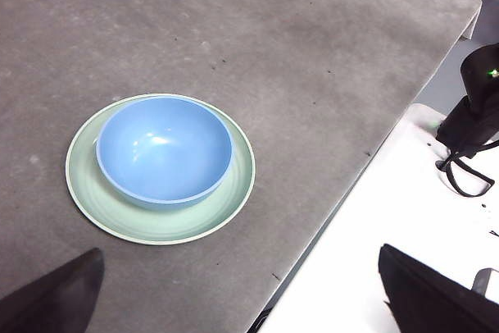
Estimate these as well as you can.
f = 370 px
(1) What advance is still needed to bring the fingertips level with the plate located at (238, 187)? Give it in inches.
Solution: 11.1 in
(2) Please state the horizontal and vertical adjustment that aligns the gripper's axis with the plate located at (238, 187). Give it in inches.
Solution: 0.3 in left, then 3.9 in down
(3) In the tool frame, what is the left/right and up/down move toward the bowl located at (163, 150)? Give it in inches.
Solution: 3.7 in left, then 2.5 in down
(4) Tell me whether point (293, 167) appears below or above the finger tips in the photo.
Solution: above
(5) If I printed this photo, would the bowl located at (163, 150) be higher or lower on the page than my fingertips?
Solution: higher
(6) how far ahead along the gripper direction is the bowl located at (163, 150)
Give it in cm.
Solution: 31.2 cm
